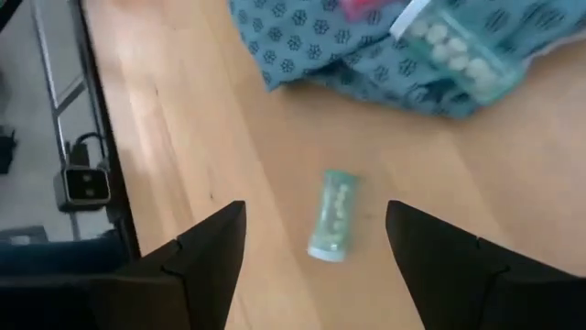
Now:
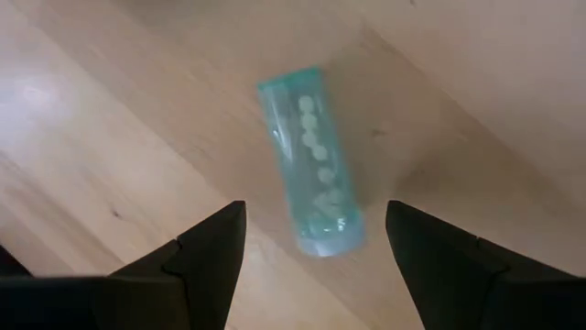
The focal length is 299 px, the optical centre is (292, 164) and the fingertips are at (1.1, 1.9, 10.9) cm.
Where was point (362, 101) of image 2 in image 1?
[369, 199]
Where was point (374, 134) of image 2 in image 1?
[368, 216]
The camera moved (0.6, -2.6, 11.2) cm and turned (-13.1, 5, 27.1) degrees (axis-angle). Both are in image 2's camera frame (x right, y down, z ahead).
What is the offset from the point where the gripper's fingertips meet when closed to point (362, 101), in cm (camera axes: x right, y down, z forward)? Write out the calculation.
In image 1: (369, 199)
Lens distortion: small
With the camera's turn undone = (369, 199) rotated by (13.1, -5, -27.1) degrees = (335, 100)
Disparity in x = 335 - 362 = -27 px
Pixels from centre = 335 - 292 = 43 px
Depth = (focal length · move right - pixels from centre · move ahead) / disparity = (299 · 0.6 - 43 · 11.2) / (-27) = (179.4 - 481.6) / (-27) = -302.2 / (-27) = 11.2 cm
Right of the camera = (x - centre x) · depth / focal length = (362 - 292) · 11.2 / 299 = 2.6 cm
Down from the camera = (y - centre y) · depth / focal length = (101 - 164) · 11.2 / 299 = -2.4 cm
Offset = (right, down, depth) - fingertips = (2.6, -2.4, 11.2) - (1.1, 1.9, 10.9) = (1.5, -4.3, 0.3) cm
Between the fingers? no
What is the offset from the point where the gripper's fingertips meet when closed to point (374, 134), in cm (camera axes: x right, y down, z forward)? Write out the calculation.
In image 1: (368, 216)
Lens distortion: small
With the camera's turn undone = (368, 216) rotated by (13.1, -5, -27.1) degrees = (341, 116)
Disparity in x = 341 - 374 = -33 px
Pixels from centre = 341 - 292 = 49 px
Depth = (focal length · move right - pixels from centre · move ahead) / disparity = (299 · 0.6 - 49 · 11.2) / (-33) = (179.4 - 548.8) / (-33) = -369.4 / (-33) = 11.2 cm
Right of the camera = (x - centre x) · depth / focal length = (374 - 292) · 11.2 / 299 = 3.1 cm
Down from the camera = (y - centre y) · depth / focal length = (134 - 164) · 11.2 / 299 = -1.1 cm
Offset = (right, down, depth) - fingertips = (3.1, -1.1, 11.2) - (1.1, 1.9, 10.9) = (2.0, -3.0, 0.3) cm
Between the fingers? no
